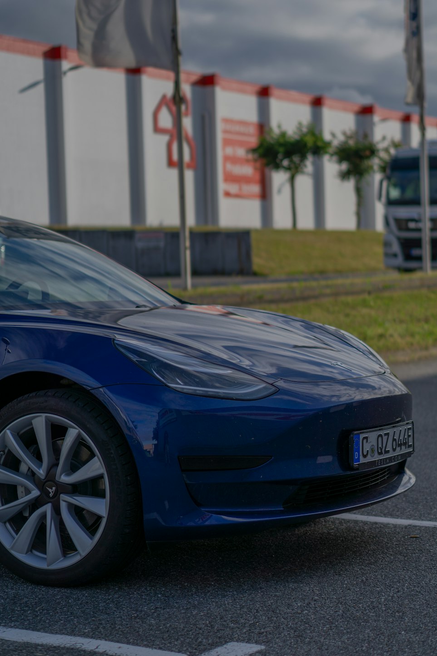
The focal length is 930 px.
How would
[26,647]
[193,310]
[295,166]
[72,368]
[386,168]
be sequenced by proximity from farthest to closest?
[295,166]
[386,168]
[193,310]
[72,368]
[26,647]

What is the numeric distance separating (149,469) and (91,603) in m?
0.49

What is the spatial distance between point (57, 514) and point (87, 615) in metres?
0.43

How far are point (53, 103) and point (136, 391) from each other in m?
44.2

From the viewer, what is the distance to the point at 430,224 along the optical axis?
23.6m

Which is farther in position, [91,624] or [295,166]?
[295,166]

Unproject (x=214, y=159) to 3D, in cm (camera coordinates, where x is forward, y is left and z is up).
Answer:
(5246, 23, 946)

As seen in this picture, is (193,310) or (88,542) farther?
(193,310)

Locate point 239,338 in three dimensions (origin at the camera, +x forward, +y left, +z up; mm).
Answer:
(3719, -85, -44)

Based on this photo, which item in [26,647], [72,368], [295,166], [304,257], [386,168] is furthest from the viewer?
[295,166]

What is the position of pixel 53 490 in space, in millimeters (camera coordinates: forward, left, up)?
(3365, 595, -585)

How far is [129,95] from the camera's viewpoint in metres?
48.6

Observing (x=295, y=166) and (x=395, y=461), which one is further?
(x=295, y=166)

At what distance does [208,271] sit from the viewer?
3003cm

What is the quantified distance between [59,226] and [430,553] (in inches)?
1546

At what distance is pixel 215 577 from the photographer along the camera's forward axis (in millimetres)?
3431

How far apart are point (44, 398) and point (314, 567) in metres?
1.20

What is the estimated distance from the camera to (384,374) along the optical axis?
3.85m

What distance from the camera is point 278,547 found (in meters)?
3.82

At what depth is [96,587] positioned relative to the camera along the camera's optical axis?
335 cm

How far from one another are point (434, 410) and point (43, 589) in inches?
182

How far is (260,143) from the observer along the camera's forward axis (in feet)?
160

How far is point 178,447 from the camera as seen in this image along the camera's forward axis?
3.19 meters
